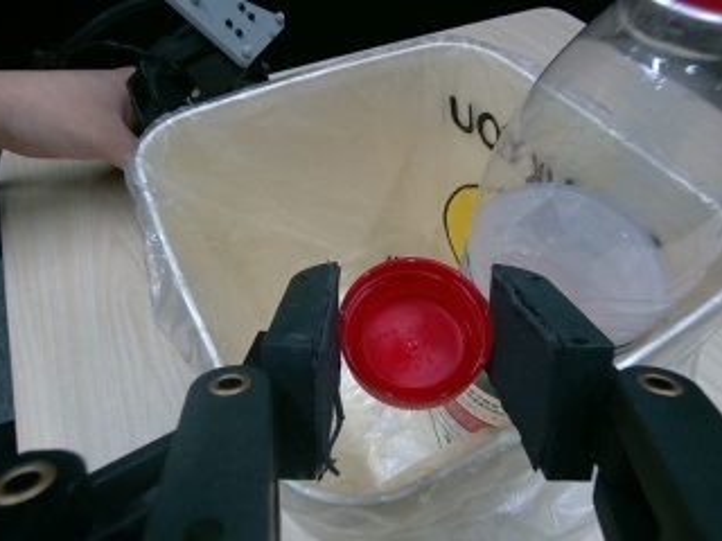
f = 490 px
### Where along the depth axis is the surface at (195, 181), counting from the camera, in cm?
19.8

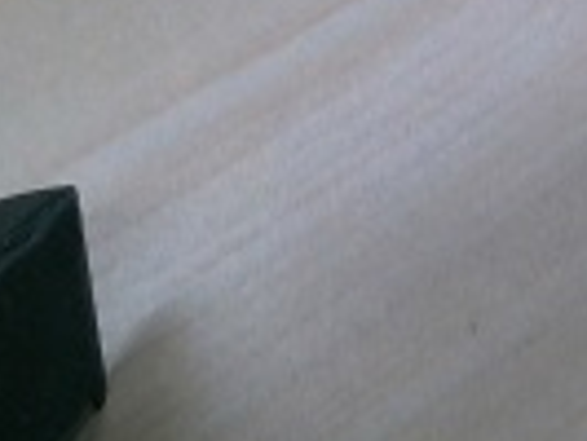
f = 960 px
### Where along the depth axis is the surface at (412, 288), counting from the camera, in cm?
10.4

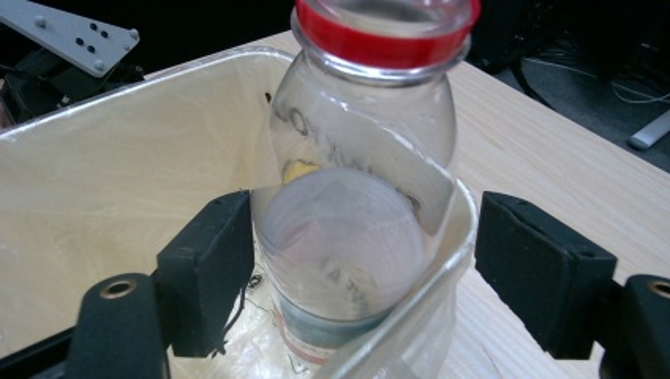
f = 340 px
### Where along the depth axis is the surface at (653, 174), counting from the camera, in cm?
35.3

